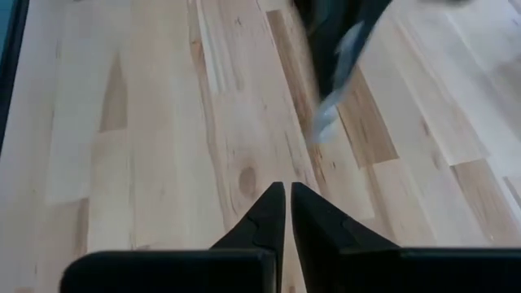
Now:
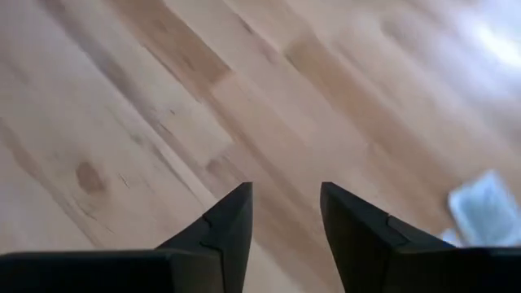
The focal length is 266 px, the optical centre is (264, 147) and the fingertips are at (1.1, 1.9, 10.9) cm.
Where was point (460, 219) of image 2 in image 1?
out of view
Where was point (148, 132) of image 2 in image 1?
[308, 170]
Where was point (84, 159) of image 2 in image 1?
[251, 165]
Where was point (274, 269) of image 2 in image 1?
out of view
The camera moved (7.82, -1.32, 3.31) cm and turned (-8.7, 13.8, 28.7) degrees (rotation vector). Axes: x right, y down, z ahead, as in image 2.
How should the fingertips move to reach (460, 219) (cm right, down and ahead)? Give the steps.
In image 1: out of view, so can't triangulate
Estimated depth ≈ 21.7 cm
Right of the camera ≈ 16.2 cm
Down from the camera ≈ 6.0 cm
Offset = (right, down, depth) - fingertips = (16.2, 6.0, 21.7) - (1.1, 1.9, 10.9) = (15.1, 4.1, 10.8) cm
Between the fingers? no
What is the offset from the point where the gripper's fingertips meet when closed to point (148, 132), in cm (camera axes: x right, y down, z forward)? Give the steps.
In image 1: (308, 170)
Lens distortion: small
Corrected for the turn = (308, 170) rotated by (8.7, -13.8, -28.7) degrees = (242, 123)
Disparity in x = 242 - 148 = 94 px
Pixels from centre = 242 - 264 = -22 px
Depth = (focal length · move right - pixels from centre · move ahead) / disparity = (266 · 7.82 - (-22) · 3.31) / 94 = (2080.12 - (-72.82)) / 94 = 2152.94 / 94 = 22.9 cm
Right of the camera = (x - centre x) · depth / focal length = (148 - 264) · 22.9 / 266 = -10.0 cm
Down from the camera = (y - centre y) · depth / focal length = (132 - 147) · 22.9 / 266 = -1.3 cm
Offset = (right, down, depth) - fingertips = (-10.0, -1.3, 22.9) - (1.1, 1.9, 10.9) = (-11.1, -3.2, 12.0) cm
Between the fingers? no
